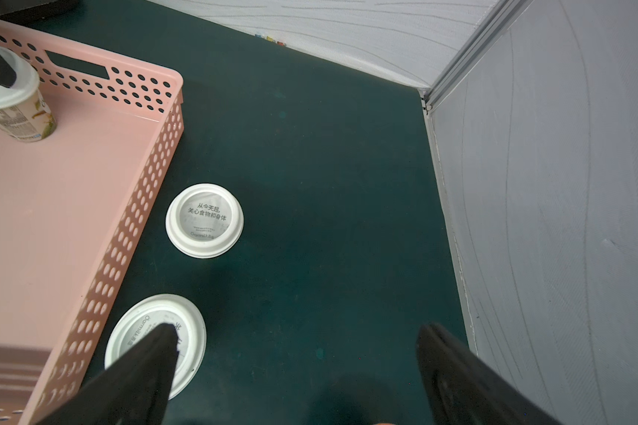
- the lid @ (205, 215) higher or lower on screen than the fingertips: higher
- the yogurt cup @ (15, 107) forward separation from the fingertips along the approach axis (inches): 8.3
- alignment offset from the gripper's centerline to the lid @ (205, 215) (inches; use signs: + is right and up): (-3.7, -1.7)
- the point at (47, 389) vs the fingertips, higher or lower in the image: lower
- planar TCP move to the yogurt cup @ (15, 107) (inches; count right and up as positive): (-11.7, +1.9)
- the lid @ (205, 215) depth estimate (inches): 10.2
